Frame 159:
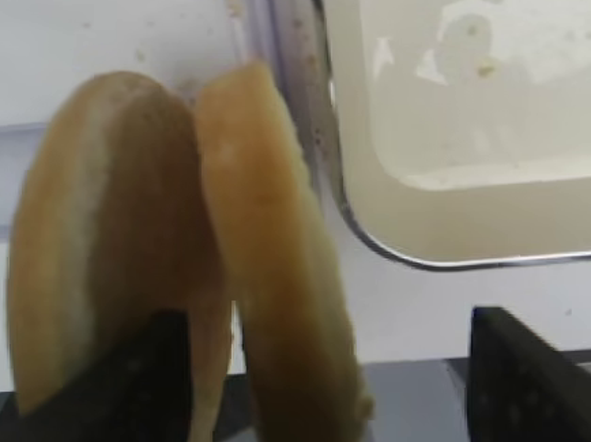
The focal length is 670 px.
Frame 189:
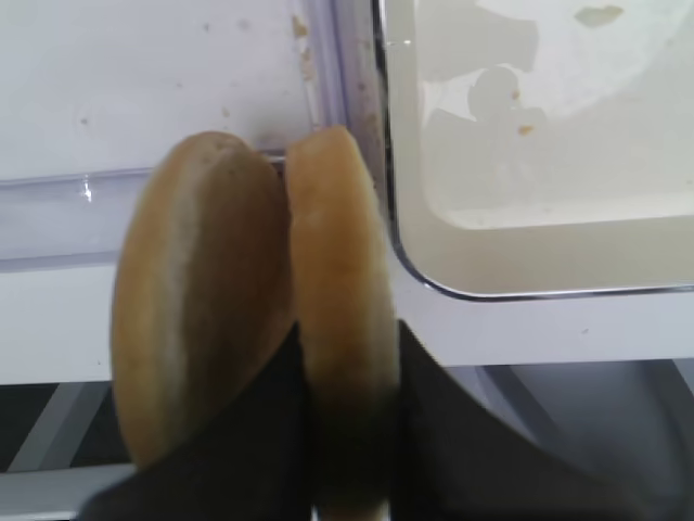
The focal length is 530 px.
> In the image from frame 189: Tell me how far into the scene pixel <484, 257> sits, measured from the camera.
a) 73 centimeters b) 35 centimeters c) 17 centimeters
c
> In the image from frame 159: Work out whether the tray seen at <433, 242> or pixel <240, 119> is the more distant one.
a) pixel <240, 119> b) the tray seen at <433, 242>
b
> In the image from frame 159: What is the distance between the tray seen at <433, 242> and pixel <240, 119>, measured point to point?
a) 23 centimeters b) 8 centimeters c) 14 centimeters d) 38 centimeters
b
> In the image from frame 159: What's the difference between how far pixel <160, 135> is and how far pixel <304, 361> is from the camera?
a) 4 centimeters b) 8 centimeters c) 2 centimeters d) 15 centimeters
a
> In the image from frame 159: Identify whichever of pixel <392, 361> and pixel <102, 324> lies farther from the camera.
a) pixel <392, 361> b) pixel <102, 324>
a
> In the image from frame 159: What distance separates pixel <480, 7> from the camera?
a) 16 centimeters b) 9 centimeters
a
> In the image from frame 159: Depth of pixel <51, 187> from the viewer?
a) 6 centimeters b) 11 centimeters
b
